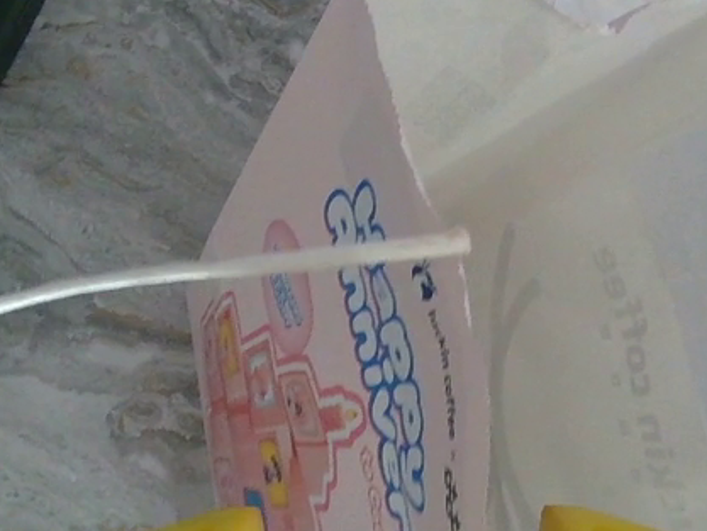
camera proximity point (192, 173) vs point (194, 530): point (194, 530)
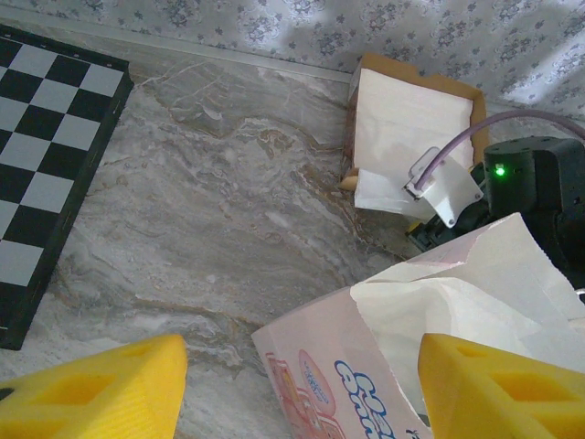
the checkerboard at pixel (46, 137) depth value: 0.402 m
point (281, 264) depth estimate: 0.459 m
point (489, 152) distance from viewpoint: 0.310 m
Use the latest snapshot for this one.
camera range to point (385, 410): 0.163 m
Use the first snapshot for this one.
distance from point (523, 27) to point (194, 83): 0.321 m
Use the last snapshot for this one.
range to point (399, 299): 0.214 m
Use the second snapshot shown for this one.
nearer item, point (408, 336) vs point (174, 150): point (408, 336)
